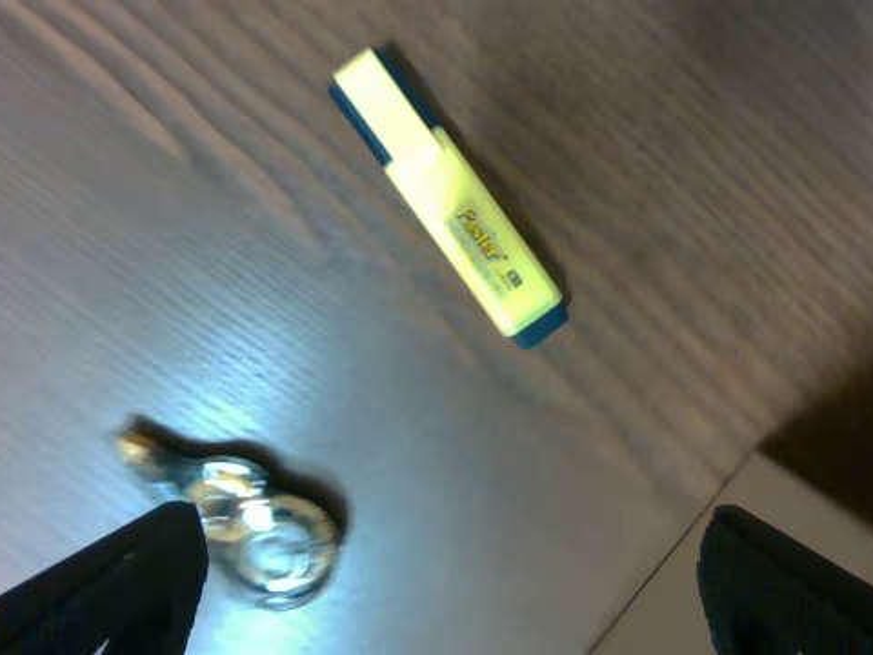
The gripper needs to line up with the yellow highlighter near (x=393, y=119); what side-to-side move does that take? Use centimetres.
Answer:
For the yellow highlighter near (x=393, y=119): 1.8 cm left.
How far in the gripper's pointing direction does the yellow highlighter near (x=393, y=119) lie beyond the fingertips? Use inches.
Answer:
Roughly 5.4 in.
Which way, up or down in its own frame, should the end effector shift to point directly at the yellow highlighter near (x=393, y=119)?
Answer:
The gripper should go up.
